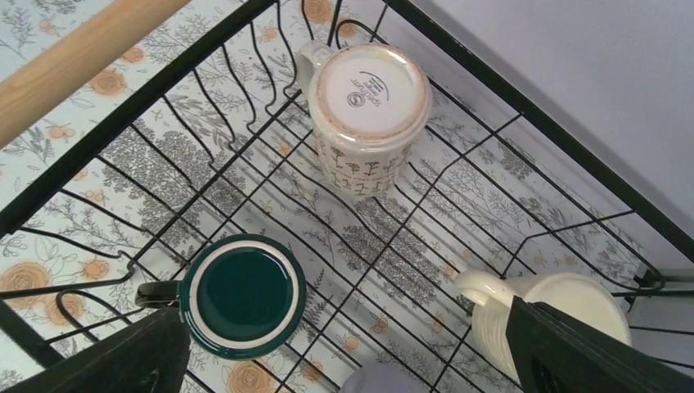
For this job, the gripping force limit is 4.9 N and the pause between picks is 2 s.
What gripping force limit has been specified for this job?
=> 4.9 N.
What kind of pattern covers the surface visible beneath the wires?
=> A floral pattern.
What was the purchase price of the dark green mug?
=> Cannot be determined from the photo.
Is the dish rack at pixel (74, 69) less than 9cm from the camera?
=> No.
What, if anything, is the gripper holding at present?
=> The gripper does not appear to be holding anything.
